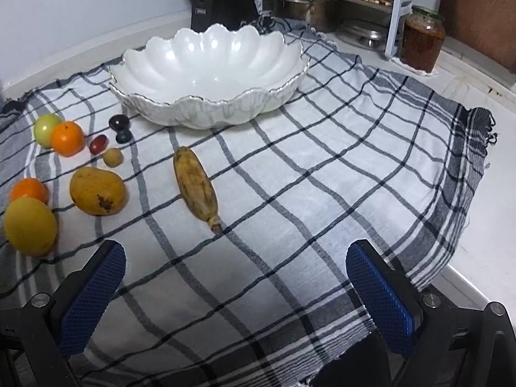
Would you be wrong to say the jar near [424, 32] is in neither the centre nor the left of the picture? Answer: no
Would the jar need a longer hook than the banana to pull it in to the camera? Answer: yes
Were both items moved onto the same ray from the camera without changing their distances, which would be the occluded one, the banana or the jar? Answer: the jar
Suppose the arm on whichever side of the frame is closer handles the jar. Is that the left-side arm? Answer: no
